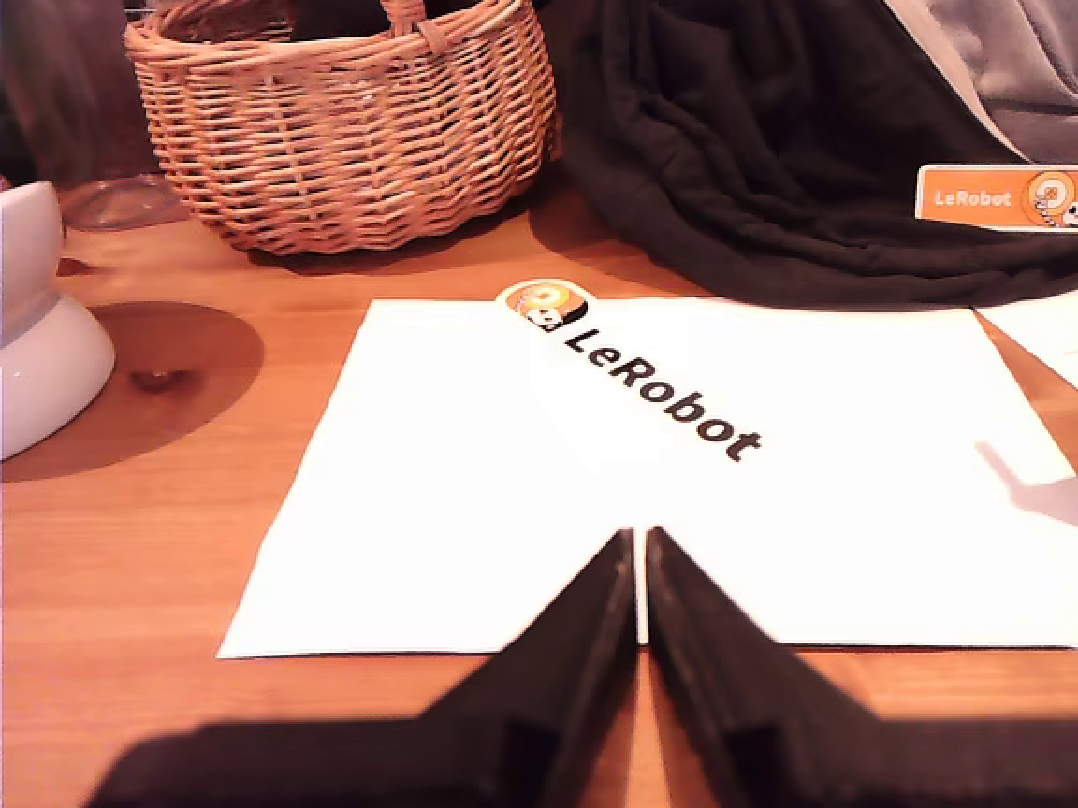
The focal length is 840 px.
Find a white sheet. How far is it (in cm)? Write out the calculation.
Pixel: (672, 472)
Edges: (299, 472), (1064, 461)
Span in the image = sqrt((1064 - 299)**2 + (472 - 461)**2) = 765 px
True span ~ 29.5 cm
Depth = focal length * true span / span in the image = 840 * 29.5 / 765 = 32.4 cm
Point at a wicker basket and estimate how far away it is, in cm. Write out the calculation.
Pixel: (347, 98)
Edges: (147, 117), (543, 35)
Span in the image = sqrt((543 - 147)**2 + (117 - 35)**2) = 404 px
True span ~ 21.0 cm
Depth = focal length * true span / span in the image = 840 * 21.0 / 404 = 43.7 cm
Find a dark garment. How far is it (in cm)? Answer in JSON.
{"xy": [785, 116], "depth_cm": 46.6}
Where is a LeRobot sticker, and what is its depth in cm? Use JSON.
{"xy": [547, 305], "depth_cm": 42.6}
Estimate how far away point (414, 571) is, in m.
0.29
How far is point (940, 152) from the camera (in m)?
0.47
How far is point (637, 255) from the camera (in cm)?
46.6
